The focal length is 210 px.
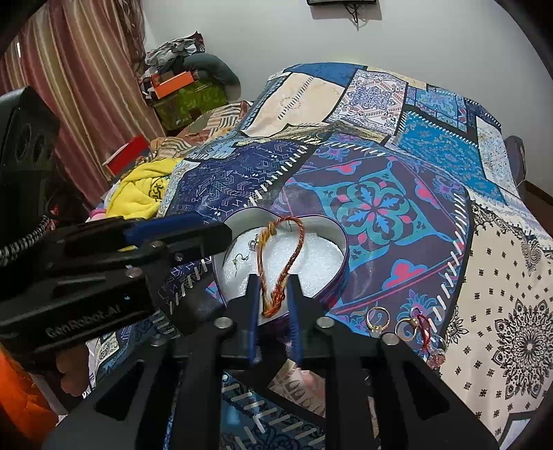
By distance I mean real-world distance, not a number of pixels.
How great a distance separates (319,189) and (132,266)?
0.18 m

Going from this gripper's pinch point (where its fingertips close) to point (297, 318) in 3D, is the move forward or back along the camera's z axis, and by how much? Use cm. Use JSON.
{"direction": "back", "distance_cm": 4.8}

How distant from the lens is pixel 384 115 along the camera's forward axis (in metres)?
0.41

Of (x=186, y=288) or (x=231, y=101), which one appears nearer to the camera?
(x=186, y=288)

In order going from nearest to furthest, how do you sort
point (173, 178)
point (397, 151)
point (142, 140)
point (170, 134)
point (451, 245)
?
point (451, 245) → point (397, 151) → point (173, 178) → point (142, 140) → point (170, 134)

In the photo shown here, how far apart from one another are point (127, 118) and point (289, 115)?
160.7cm

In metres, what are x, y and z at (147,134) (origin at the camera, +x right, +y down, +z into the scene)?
(-1.032, -0.796, 1.461)

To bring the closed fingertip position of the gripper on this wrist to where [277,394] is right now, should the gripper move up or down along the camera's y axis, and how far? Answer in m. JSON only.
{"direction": "down", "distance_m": 0.073}

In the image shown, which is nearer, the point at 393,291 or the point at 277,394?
the point at 277,394

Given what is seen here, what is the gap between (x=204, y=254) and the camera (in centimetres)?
11.7

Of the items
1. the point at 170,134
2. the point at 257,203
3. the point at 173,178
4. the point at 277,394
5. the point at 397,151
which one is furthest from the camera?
the point at 170,134

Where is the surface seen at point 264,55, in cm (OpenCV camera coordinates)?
(-3.3, -122.3, 113.4)

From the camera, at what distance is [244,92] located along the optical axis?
4.854 feet

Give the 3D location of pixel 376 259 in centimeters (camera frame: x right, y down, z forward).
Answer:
(8.8, 2.4, 15.8)

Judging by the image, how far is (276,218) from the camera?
172 millimetres

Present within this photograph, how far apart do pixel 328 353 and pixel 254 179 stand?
0.21m

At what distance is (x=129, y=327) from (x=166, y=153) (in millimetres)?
779

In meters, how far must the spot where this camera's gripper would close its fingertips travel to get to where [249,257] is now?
0.04

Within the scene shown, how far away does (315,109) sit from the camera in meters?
0.47

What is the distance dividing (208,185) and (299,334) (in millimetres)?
223

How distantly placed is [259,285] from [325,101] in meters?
0.54

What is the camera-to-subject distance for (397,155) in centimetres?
22.0

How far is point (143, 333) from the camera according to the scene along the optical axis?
15.2 centimetres

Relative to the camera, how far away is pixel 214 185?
0.25 meters

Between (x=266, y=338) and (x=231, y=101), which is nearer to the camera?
(x=266, y=338)

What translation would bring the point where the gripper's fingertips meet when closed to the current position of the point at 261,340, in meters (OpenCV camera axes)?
(-0.007, 0.042, 0.007)

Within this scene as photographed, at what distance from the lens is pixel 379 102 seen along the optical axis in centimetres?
43.2
